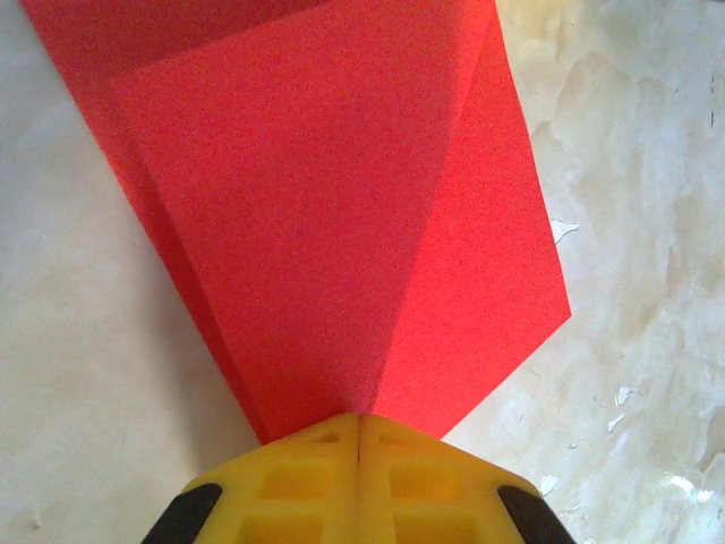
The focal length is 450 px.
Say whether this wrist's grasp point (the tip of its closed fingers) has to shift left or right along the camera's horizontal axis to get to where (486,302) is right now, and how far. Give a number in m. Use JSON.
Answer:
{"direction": "right", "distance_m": 0.033}

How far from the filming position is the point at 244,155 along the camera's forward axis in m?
0.08

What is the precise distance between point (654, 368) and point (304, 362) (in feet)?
0.50

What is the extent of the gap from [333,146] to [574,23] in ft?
0.30

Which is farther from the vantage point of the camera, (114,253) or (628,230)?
(628,230)

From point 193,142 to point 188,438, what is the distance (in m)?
0.05

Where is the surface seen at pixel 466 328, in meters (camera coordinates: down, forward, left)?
(0.013, 0.111, -0.028)

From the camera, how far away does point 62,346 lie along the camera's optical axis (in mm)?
66

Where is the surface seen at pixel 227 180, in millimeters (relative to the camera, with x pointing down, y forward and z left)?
(-16, 76, 22)

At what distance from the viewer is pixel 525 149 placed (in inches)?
4.65

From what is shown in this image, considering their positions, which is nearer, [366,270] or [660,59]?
[366,270]

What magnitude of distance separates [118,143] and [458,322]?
80mm

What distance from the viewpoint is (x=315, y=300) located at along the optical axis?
87mm

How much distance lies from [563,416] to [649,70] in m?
0.12

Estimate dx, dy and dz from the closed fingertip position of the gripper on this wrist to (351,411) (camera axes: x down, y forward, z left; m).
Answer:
(-0.006, 0.000, 0.002)

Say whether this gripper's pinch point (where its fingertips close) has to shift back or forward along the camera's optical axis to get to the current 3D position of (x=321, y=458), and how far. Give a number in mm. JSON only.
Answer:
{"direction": "back", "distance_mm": 21}

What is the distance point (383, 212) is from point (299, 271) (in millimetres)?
23

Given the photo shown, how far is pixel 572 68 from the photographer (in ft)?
0.42

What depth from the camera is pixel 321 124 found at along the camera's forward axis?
0.278 feet

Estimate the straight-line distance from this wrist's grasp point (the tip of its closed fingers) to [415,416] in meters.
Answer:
0.02

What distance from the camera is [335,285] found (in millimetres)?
89

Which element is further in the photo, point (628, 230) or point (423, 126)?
point (628, 230)

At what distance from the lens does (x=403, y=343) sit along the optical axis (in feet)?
0.33

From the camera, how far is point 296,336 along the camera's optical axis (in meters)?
0.09

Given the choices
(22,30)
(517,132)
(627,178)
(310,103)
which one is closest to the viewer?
(22,30)

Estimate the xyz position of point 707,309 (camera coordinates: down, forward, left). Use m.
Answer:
(0.015, 0.193, -0.154)

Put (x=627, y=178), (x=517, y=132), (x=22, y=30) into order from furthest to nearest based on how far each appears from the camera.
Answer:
(x=627, y=178), (x=517, y=132), (x=22, y=30)
